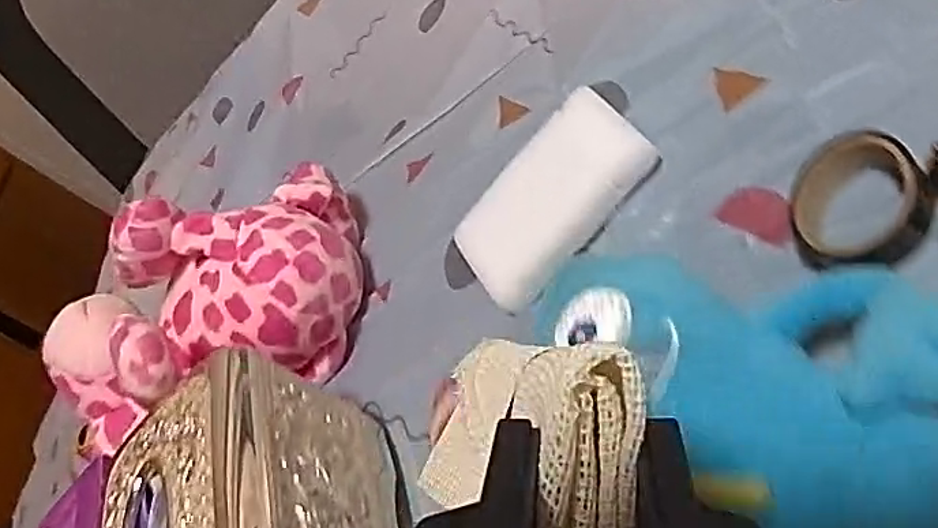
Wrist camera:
In this shot, the vertical image direction of the white rectangular block seen at (x=552, y=195) with respect to the beige knitted cloth seen at (x=588, y=468) is up.
In this picture, the pink spotted plush toy is positioned, with respect to the white rectangular block seen at (x=552, y=195), to the left.
the depth move for the white rectangular block seen at (x=552, y=195) to reach the beige knitted cloth seen at (x=588, y=468), relative to the camera, is closer
Left/right direction to push the beige knitted cloth seen at (x=588, y=468) to the pink spotted plush toy: left.
In terms of distance from the viewer, the pink spotted plush toy is, compared with the beige knitted cloth seen at (x=588, y=468), farther.
